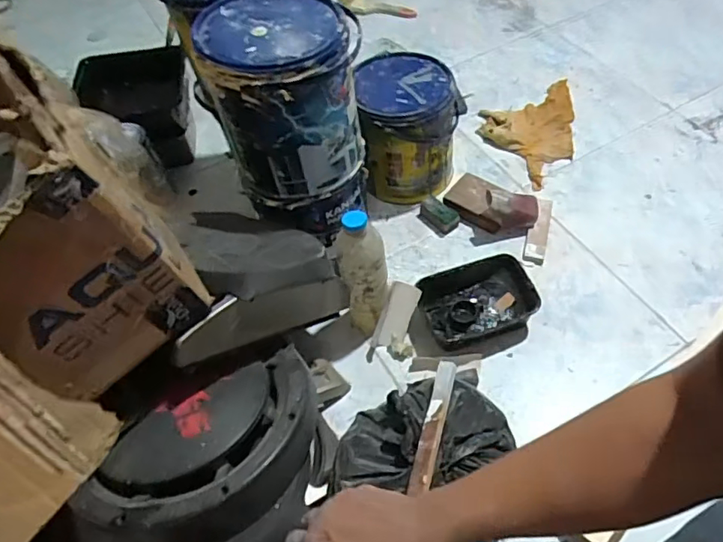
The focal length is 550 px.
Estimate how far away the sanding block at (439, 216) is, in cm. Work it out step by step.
Edge pixels: (422, 202), (454, 229)
Physical size ~ 7.4 cm
Size in pixels = sqrt((454 - 422)**2 + (229 - 202)**2) = 42 px
Distance = focal length * physical size / size in pixels = 550 * 7.4 / 42 = 96.9 cm
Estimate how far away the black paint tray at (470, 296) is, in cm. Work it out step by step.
Edge pixels: (424, 319), (532, 282)
Physical size ~ 17.6 cm
Size in pixels = sqrt((532 - 424)**2 + (319 - 282)**2) = 114 px
Distance = focal length * physical size / size in pixels = 550 * 17.6 / 114 = 84.9 cm
